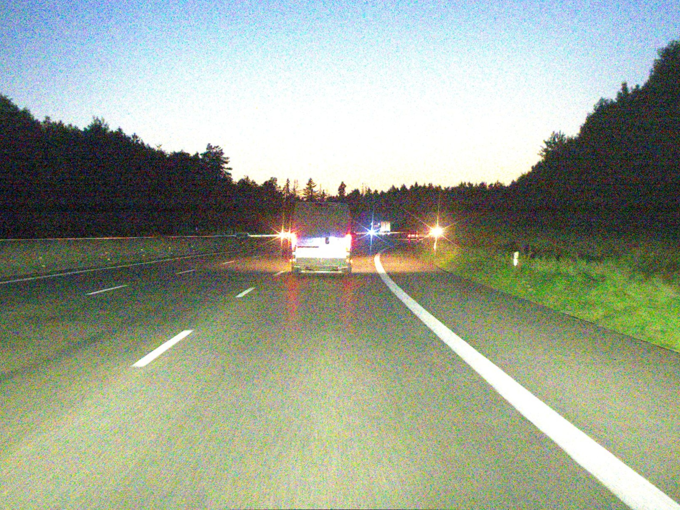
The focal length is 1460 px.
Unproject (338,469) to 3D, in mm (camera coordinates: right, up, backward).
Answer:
(-6, -1371, -9376)

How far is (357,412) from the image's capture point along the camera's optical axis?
12.3 m

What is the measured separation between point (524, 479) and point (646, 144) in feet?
235

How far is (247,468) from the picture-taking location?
9.43 meters

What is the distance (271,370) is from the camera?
16.0 m

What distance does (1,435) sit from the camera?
10719 mm

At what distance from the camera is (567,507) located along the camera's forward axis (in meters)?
8.25

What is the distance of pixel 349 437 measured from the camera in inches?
423

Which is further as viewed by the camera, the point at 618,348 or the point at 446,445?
the point at 618,348

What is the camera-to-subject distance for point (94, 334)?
20851mm

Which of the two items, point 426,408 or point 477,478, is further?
point 426,408

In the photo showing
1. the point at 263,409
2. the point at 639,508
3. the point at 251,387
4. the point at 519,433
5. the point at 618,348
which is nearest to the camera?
the point at 639,508

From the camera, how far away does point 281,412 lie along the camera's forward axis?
1239 cm

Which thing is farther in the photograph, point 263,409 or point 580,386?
point 580,386

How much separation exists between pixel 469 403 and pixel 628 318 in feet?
38.4

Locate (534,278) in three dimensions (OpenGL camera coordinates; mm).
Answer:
(5019, -609, -37638)

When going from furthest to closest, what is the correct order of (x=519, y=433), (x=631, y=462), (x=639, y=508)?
1. (x=519, y=433)
2. (x=631, y=462)
3. (x=639, y=508)

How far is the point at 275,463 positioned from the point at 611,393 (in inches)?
210

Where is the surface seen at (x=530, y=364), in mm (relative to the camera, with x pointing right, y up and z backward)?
(2226, -1273, -17070)

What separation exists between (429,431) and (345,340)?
359 inches

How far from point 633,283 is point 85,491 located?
20.0 meters

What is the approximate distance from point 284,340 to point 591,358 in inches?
182

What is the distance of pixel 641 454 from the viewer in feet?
33.7
